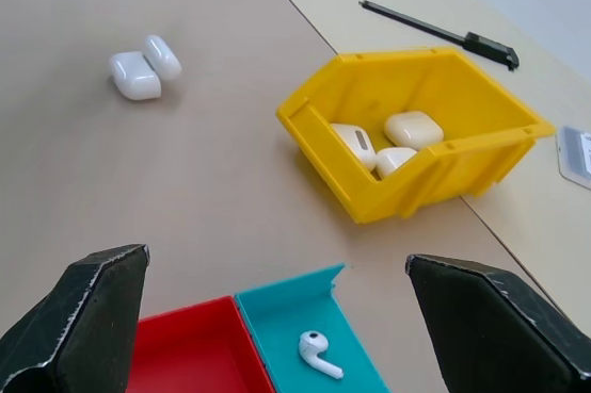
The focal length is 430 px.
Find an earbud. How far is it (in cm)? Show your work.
Position in the image: (314, 342)
Edge pixels: (306, 331), (327, 374)
Apparent size = √((327 − 306)² + (374 − 331)²) = 48 px
True size ≈ 2.6 cm
Depth = focal length × true size ÷ apparent size = 430 × 2.6 ÷ 48 = 23.3 cm
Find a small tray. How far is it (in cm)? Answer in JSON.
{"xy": [197, 371], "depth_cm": 22.0}
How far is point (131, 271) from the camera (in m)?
0.09
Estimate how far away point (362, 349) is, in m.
0.25
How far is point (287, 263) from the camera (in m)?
0.28
